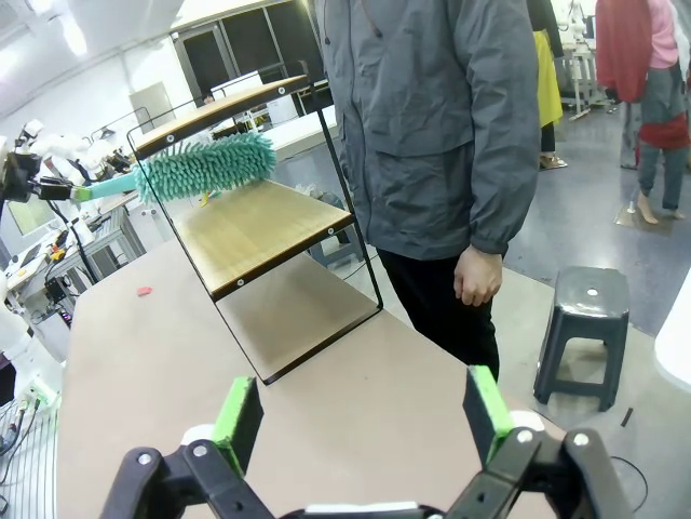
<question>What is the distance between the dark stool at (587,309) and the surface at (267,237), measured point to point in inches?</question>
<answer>37.7 inches</answer>
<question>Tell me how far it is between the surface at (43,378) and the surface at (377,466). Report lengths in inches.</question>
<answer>37.6 inches</answer>
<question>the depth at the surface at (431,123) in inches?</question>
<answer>22.1 inches</answer>
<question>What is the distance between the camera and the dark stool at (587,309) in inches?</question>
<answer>38.8 inches</answer>
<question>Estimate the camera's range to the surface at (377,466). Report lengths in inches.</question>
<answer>14.4 inches</answer>
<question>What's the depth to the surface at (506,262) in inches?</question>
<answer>75.5 inches</answer>
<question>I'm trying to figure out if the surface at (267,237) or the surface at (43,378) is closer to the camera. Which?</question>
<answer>the surface at (267,237)</answer>
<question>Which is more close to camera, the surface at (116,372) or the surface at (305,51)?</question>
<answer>the surface at (116,372)</answer>
